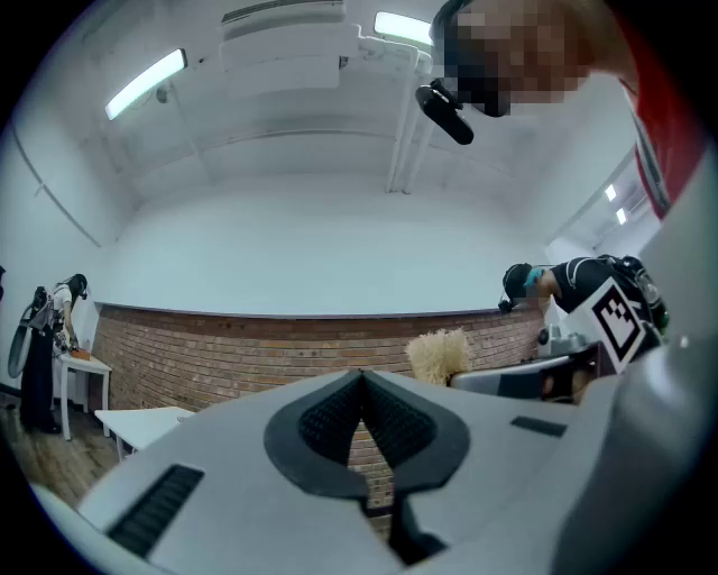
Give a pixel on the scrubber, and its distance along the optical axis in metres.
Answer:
[440,356], 0.123 metres

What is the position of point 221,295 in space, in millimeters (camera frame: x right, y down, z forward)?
(-995, 63, 1029)

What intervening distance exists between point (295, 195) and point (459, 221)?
5.993ft

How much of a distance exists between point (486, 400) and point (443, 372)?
7.1 centimetres

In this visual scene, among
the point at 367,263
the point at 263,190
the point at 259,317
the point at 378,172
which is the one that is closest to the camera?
the point at 259,317

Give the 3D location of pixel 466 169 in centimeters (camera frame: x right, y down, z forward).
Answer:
(141.0, -156.1, 174.9)

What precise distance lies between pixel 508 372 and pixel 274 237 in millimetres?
1544

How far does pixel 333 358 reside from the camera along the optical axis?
42.68 inches

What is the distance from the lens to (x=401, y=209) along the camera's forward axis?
1654 millimetres

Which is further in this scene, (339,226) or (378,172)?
(378,172)

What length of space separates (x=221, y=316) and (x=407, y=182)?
88.40 inches

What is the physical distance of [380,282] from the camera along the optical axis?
123.0 cm

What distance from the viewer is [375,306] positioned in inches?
44.89

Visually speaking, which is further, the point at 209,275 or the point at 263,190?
the point at 263,190

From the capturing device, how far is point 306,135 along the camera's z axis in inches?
56.43

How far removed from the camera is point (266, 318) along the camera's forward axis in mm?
1142

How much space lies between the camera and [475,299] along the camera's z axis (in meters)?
1.265

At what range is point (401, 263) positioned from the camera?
4.367 ft
